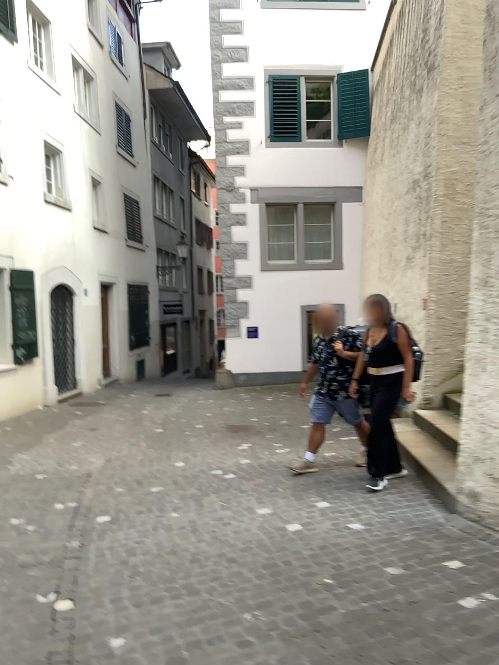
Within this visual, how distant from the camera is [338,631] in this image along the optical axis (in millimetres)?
2605

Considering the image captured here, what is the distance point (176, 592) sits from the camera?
10.6 feet

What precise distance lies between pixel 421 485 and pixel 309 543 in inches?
50.7

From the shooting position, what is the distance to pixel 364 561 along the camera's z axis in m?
3.28

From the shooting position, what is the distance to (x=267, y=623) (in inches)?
109

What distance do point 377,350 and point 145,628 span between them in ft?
9.24

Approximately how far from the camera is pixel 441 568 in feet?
10.0

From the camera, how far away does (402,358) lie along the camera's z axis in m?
4.67

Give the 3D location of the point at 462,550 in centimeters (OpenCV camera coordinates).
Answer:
(126, 133, 327)

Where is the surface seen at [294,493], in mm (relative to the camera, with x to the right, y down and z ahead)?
(389, 1446, 4766)

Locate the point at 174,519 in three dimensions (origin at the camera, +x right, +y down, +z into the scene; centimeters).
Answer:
(-61, 159, 454)

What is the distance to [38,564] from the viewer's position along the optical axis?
392cm

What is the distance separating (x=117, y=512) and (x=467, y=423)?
10.0ft

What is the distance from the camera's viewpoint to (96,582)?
3535 mm

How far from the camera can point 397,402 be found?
4680mm
